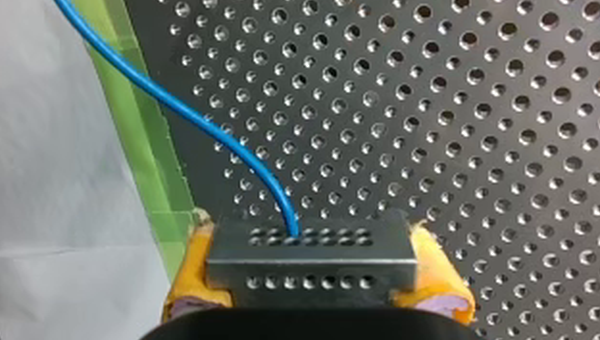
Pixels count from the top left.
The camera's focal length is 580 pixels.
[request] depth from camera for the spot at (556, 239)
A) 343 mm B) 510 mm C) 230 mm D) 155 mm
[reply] A) 343 mm
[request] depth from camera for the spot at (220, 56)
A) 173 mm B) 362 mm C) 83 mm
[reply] B) 362 mm
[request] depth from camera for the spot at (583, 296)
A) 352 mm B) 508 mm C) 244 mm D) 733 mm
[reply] A) 352 mm
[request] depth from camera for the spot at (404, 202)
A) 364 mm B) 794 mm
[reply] A) 364 mm
